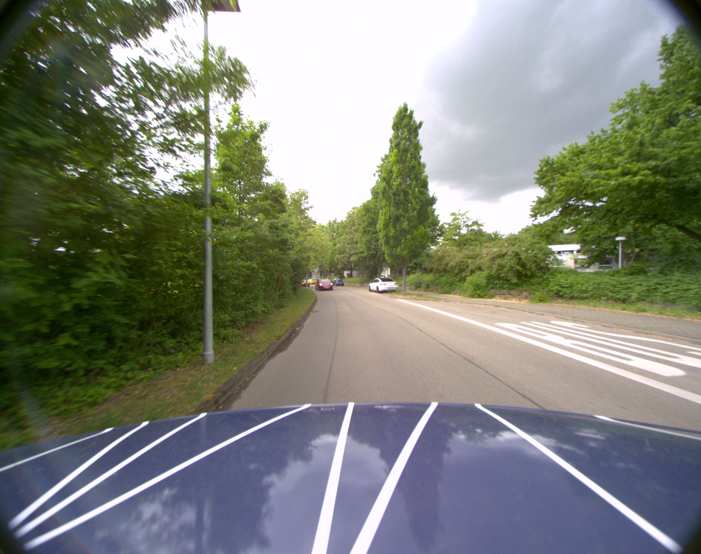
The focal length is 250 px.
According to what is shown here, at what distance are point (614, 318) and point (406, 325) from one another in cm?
658

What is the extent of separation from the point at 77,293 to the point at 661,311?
568 inches

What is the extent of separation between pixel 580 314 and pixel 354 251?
1161 inches

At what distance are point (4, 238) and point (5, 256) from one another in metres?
0.14

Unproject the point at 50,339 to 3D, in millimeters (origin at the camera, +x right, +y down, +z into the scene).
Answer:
(-3198, 636, 2608)

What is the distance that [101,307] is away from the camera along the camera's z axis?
9.59ft

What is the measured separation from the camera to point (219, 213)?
4.27 metres

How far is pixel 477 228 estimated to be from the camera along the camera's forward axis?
5240cm

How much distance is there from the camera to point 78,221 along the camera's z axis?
87.5 inches

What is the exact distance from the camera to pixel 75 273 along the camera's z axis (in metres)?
2.70

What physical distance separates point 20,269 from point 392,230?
54.3 ft

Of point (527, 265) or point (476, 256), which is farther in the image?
point (476, 256)

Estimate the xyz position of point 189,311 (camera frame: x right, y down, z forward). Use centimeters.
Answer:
(-309, 61, 468)

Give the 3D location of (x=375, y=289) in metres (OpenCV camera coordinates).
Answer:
(2.28, 0.93, 23.95)

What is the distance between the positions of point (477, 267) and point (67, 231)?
17.1 m

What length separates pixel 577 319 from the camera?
25.7 feet

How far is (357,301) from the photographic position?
17422 millimetres

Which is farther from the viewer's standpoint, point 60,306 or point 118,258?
point 118,258

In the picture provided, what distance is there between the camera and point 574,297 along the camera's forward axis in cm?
1062

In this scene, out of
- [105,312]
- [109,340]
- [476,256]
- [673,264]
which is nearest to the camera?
[105,312]

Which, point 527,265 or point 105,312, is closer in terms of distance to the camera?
point 105,312

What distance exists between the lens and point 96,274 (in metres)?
2.90

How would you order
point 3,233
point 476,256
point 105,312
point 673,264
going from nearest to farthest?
point 3,233 < point 105,312 < point 673,264 < point 476,256
